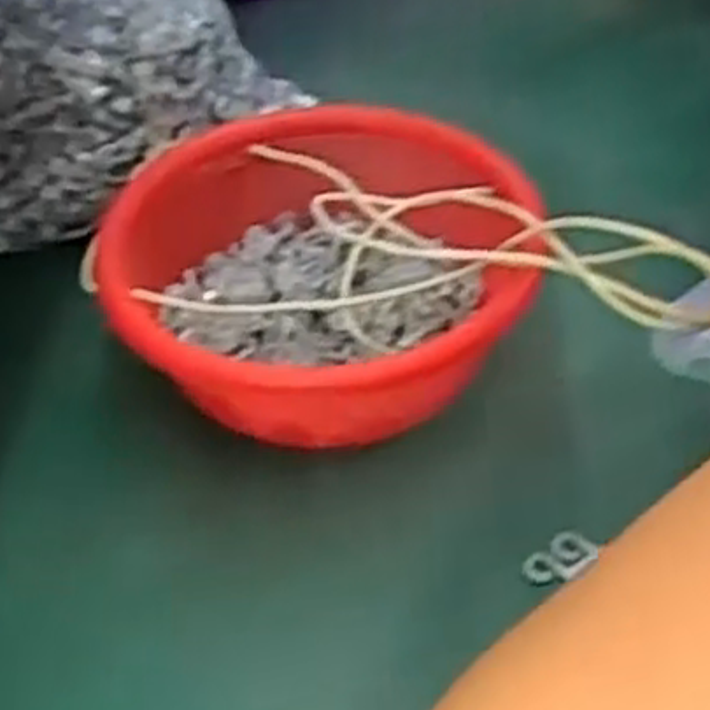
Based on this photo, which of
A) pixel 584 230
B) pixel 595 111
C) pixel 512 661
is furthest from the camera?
pixel 595 111

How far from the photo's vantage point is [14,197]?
2.394 ft

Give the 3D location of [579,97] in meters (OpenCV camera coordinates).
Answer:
(0.148, -0.170, 0.820)

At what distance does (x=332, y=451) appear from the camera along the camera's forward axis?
630 millimetres

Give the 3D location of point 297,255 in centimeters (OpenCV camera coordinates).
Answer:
(-3.2, -5.5, 69.0)

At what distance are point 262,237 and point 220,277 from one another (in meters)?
0.032

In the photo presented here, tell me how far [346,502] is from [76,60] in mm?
292

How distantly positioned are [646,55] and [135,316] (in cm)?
42.1

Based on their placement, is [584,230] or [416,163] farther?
[416,163]

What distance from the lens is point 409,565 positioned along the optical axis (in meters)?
0.593

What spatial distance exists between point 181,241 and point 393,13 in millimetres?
308

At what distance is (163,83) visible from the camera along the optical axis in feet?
2.322

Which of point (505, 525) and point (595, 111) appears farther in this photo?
point (595, 111)

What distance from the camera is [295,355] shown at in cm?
64.1

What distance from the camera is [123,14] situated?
2.304 feet

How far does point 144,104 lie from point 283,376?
232 millimetres

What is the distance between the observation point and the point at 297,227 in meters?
0.697

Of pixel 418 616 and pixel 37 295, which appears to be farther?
pixel 37 295

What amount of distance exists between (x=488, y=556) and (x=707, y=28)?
452 mm

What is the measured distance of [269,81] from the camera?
812 mm

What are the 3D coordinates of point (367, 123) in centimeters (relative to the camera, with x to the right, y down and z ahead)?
(0.7, -13.0, 69.4)

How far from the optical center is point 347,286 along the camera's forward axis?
2.142ft

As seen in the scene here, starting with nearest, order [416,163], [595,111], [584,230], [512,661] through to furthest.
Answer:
[512,661] < [584,230] < [416,163] < [595,111]
